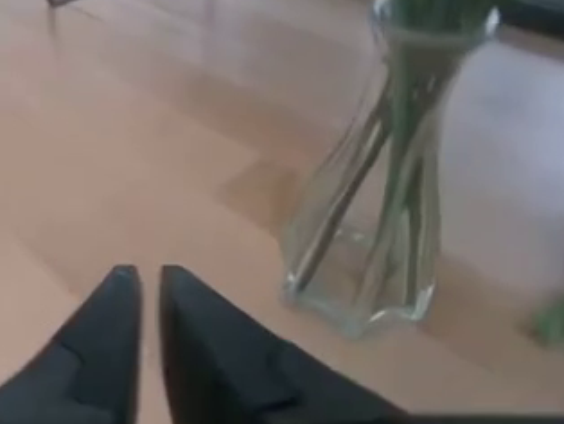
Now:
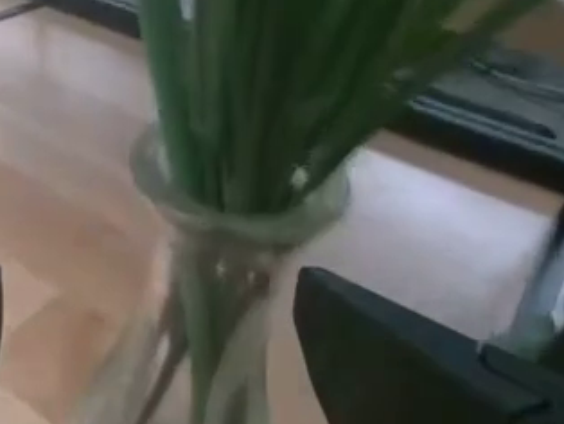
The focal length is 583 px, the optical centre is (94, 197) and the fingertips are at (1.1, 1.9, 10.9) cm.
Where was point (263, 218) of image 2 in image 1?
[447, 34]
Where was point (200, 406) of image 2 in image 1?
[394, 175]
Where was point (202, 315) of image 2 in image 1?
[403, 106]
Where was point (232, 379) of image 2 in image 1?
[416, 156]
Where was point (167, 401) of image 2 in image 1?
[364, 188]
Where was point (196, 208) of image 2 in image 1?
[405, 31]
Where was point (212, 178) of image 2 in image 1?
[418, 11]
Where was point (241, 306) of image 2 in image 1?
[429, 98]
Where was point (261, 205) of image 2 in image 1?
[447, 26]
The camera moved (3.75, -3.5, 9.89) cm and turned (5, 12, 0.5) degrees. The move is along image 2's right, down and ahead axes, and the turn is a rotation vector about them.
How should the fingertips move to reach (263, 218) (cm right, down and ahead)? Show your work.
Same point in image 1: (447, 34)
Lens distortion: small
Without the rotation = (447, 34) rotated by (-5, -12, -0.5) degrees = (291, 98)
Shift in y = 98 - 218 = -120 px
Pixels from centre = 98 - 197 = -99 px
Depth = (focal length × move down - pixels from centre × move ahead) / shift = (583 × (-3.5) - (-99) × 9.89) / (-120) = (-2040.5 - (-979.11)) / (-120) = -1061.39 / (-120) = 8.8 cm
Right of the camera = (x - centre x) × depth / focal length = (263 - 94) × 8.8 / 583 = 2.6 cm
Down from the camera = (y - centre y) × depth / focal length = (218 - 197) × 8.8 / 583 = 0.3 cm
From the fingertips = (right, down, depth) - fingertips = (2.6, 0.3, 8.8) - (1.1, 1.9, 10.9) = (1.5, -1.6, -2.1) cm
Between the fingers? no
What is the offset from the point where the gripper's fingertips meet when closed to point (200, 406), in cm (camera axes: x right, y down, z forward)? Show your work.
Same point in image 1: (394, 175)
Lens distortion: small
Without the rotation = (394, 175) rotated by (-5, -12, -0.5) degrees = (253, 224)
Shift in y = 224 - 406 = -182 px
Pixels from centre = 224 - 197 = 27 px
Depth = (focal length × move down - pixels from centre × move ahead) / shift = (583 × (-3.5) - 27 × 9.89) / (-182) = (-2040.5 - 267.03) / (-182) = -2307.53 / (-182) = 12.7 cm
Right of the camera = (x - centre x) × depth / focal length = (200 - 94) × 12.7 / 583 = 2.3 cm
Down from the camera = (y - centre y) × depth / focal length = (406 - 197) × 12.7 / 583 = 4.6 cm
From the fingertips = (right, down, depth) - fingertips = (2.3, 4.6, 12.7) - (1.1, 1.9, 10.9) = (1.2, 2.7, 1.8) cm
Between the fingers? no
